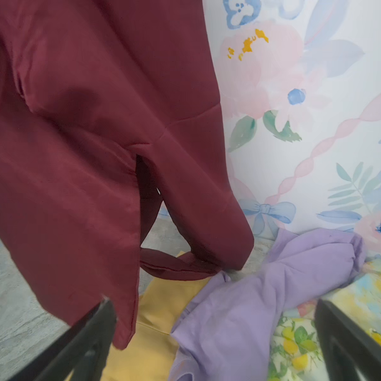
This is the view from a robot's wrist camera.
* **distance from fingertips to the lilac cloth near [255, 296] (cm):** 28.2
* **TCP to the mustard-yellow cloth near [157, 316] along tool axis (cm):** 17.8
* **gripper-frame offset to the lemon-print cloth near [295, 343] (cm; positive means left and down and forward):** (-12.4, 25.1, 12.6)
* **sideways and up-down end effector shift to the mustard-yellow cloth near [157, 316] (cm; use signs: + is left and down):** (9.7, 26.5)
